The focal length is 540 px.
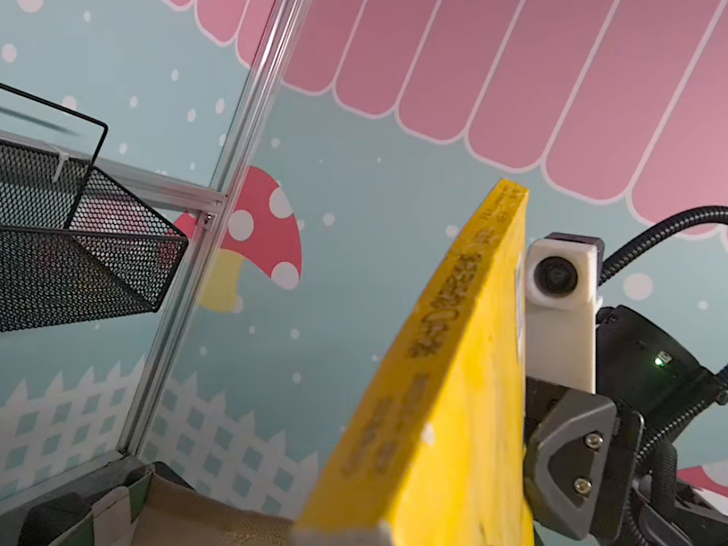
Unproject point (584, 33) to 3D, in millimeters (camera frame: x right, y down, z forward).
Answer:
(262, -275, 733)

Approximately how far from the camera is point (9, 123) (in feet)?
1.49

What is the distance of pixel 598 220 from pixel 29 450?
0.77 metres

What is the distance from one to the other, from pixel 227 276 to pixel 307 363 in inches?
6.78

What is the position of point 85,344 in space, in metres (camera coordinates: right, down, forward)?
(-0.374, 0.090, 0.661)

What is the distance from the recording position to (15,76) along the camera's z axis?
446 millimetres

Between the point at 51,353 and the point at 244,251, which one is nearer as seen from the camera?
the point at 51,353

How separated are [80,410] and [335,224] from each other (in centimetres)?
44.0

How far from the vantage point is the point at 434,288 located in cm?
10.2

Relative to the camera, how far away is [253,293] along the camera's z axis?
78.9 cm

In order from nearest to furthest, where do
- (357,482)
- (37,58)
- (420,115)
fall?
(357,482) < (37,58) < (420,115)

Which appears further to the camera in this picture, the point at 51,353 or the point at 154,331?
the point at 154,331

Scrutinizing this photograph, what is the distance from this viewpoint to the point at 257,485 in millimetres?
784

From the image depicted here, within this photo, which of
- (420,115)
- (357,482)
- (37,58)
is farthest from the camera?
(420,115)

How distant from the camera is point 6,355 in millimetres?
544

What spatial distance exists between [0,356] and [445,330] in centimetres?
62.2

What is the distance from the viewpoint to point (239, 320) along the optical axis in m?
0.79

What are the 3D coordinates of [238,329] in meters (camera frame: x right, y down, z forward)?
(-0.195, 0.080, 0.790)

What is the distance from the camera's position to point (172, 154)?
693 mm

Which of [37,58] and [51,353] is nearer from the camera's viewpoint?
[37,58]

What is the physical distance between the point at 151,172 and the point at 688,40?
0.66 m

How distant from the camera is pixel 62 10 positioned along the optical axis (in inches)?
18.45

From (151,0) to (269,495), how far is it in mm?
637
